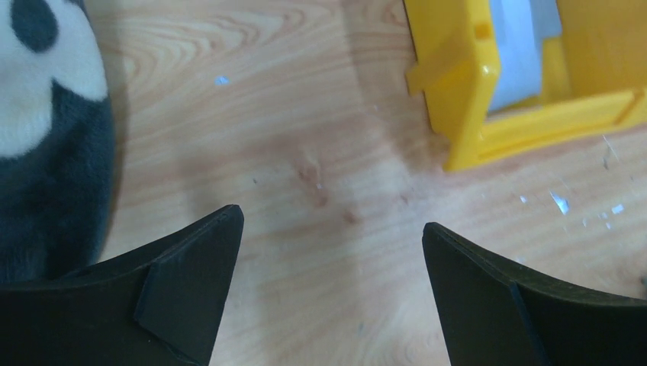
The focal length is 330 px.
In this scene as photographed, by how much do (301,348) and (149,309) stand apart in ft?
0.453

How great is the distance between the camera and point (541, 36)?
0.679 feet

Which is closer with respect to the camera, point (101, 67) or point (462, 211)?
point (101, 67)

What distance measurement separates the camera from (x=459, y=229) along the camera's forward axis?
209 mm

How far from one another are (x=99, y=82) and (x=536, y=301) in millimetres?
198

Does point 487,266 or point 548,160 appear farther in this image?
point 548,160

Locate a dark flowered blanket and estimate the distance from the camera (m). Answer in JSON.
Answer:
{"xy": [46, 152], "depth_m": 0.139}

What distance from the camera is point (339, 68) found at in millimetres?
200

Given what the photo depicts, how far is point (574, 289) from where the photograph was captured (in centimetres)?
7.8

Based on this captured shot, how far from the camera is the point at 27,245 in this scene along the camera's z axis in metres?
0.153

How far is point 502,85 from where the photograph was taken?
0.665 ft

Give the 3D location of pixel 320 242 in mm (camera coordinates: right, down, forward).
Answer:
(-5, 34, 199)

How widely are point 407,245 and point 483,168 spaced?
71 millimetres

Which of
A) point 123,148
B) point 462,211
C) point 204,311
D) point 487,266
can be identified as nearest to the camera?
point 487,266

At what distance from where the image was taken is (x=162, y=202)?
0.189 meters

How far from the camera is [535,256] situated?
8.46 inches

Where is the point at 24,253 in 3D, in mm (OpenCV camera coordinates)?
(-142, 31, 152)

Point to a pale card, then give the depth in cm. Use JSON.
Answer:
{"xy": [519, 46], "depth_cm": 20.4}

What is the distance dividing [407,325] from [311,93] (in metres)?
0.155
